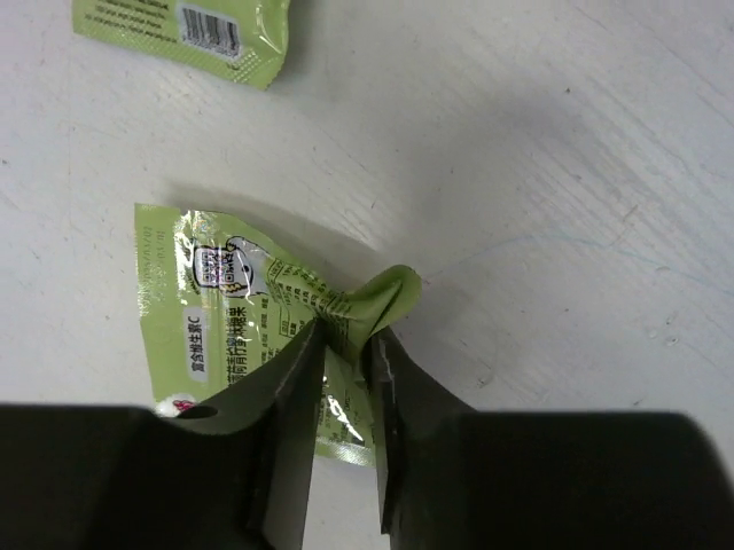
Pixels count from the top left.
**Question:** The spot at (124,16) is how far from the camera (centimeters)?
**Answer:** 14.0 centimeters

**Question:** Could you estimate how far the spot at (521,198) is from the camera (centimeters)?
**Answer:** 13.1 centimeters

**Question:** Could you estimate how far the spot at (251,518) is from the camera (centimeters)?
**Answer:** 6.6 centimeters

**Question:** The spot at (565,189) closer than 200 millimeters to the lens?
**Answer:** yes

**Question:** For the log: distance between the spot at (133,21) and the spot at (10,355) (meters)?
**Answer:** 0.161 meters

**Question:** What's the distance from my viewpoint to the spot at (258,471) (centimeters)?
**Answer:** 6.1 centimeters

